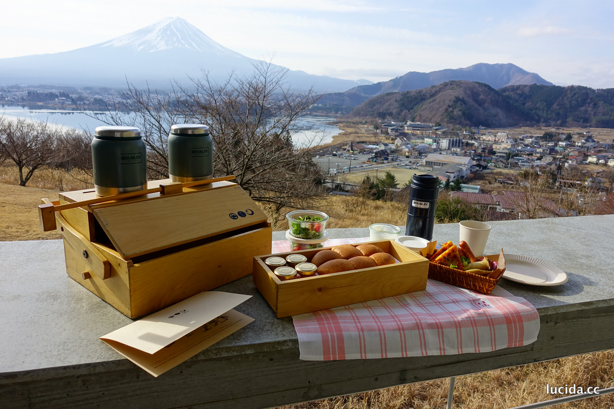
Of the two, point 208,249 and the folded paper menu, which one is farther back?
point 208,249
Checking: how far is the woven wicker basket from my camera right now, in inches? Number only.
38.4
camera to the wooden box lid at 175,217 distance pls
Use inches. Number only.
35.0
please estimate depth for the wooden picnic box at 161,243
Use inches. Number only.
32.3
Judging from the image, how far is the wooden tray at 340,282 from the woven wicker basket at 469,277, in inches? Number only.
12.6
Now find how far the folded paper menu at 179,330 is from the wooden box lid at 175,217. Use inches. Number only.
9.9
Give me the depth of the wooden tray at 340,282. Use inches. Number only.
33.5
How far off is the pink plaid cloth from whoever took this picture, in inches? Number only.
32.7
